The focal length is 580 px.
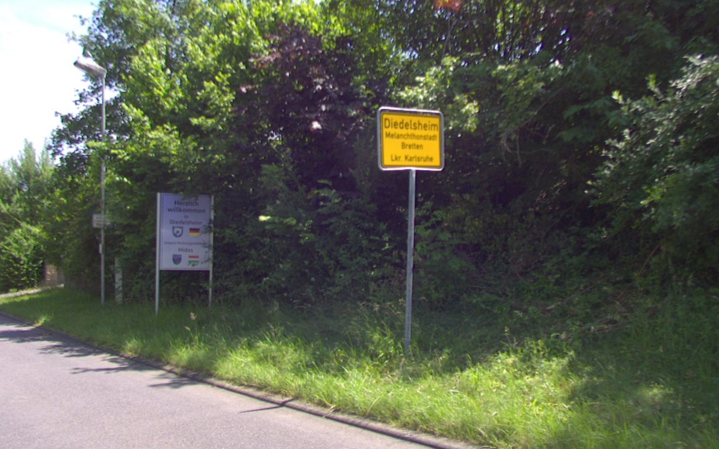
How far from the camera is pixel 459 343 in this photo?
709 centimetres

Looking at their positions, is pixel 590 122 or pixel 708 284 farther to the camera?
pixel 590 122

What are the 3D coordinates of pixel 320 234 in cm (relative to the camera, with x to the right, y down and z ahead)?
(-65, 16, 950)

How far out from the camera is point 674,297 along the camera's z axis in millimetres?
6444

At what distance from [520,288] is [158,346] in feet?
18.0

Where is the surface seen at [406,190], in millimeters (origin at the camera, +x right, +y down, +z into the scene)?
(809, -566, 10433)

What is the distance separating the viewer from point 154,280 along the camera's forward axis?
12786 mm

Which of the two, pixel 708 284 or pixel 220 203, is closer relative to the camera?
pixel 708 284

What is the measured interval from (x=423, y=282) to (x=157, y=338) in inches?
182

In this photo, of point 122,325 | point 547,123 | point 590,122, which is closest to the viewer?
point 590,122

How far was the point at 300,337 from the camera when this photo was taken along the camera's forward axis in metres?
8.02

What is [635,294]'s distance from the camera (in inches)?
270

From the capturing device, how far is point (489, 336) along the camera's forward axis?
7.02 m

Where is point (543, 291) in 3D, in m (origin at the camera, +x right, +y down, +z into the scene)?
(2.39, 0.86, 7.76)

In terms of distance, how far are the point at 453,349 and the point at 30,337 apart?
945 centimetres

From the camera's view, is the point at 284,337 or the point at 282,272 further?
the point at 282,272

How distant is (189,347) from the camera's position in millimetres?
8637

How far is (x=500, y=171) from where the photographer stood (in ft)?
36.1

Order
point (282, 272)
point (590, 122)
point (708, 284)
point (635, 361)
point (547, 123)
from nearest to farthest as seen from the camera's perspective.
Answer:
1. point (635, 361)
2. point (708, 284)
3. point (590, 122)
4. point (547, 123)
5. point (282, 272)

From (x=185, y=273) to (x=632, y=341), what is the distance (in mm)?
9424

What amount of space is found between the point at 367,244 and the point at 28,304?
13.8 metres

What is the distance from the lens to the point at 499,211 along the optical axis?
9401mm

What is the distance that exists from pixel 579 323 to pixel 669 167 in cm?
186
